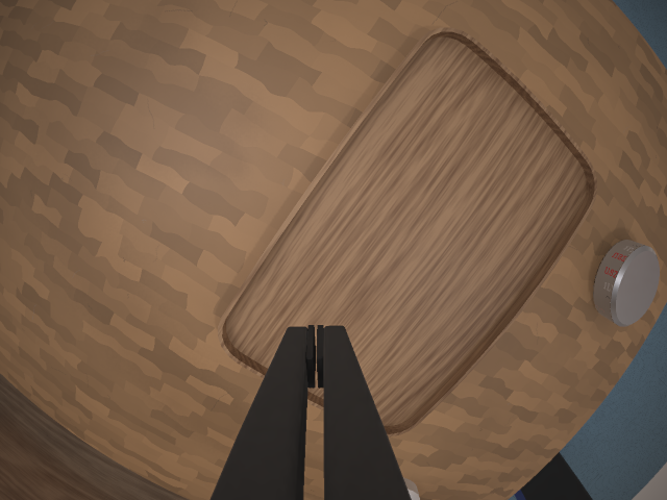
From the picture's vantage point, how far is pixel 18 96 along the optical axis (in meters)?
0.198

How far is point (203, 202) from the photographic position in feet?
0.767

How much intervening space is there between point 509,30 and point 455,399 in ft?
1.098

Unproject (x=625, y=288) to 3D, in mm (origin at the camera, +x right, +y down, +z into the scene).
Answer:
(274, 36, 225)

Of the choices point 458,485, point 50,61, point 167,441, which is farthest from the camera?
point 458,485

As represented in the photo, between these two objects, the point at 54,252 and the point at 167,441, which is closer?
the point at 54,252

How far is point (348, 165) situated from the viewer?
22.7 centimetres

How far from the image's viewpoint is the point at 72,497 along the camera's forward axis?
10.57 inches

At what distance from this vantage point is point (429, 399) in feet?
0.915

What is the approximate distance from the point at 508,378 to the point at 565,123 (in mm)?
245

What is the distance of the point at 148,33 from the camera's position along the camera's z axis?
0.648ft

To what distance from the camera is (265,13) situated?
0.654ft

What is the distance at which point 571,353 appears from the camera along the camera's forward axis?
28.0 centimetres

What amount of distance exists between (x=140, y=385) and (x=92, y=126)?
24.7 cm

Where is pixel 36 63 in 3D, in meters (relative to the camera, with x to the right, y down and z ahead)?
(-0.286, -0.180, 0.192)

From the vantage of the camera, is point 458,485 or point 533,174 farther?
point 458,485

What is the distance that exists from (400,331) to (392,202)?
0.342 feet
